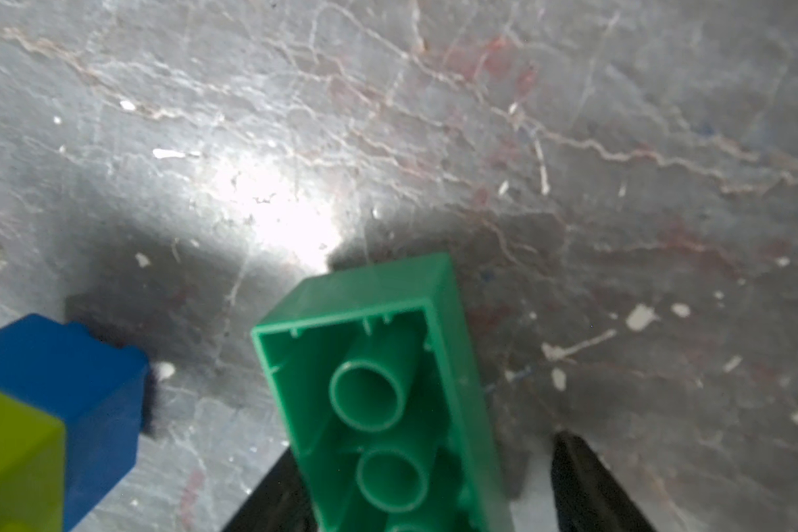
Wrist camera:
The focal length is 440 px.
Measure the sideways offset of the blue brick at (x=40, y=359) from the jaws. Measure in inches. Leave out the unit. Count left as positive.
3.6
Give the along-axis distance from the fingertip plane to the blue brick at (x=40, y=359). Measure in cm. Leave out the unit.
1.0
